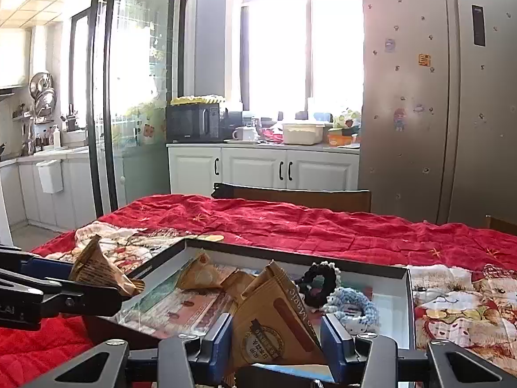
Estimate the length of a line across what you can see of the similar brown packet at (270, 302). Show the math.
Physical span: about 4.0 cm
Edge pixels: (266, 266), (277, 364)
Apparent span = sqrt((277 - 266)^2 + (364 - 266)^2) = 99 px
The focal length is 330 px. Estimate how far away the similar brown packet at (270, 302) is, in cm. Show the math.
Distance = focal length * physical span / apparent span = 330 * 4.0 / 99 = 13.3 cm
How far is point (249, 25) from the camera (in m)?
2.18
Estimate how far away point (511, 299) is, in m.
0.37
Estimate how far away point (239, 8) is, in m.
2.12
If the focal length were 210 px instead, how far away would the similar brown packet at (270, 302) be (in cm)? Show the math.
Distance = focal length * physical span / apparent span = 210 * 4.0 / 99 = 8.5 cm
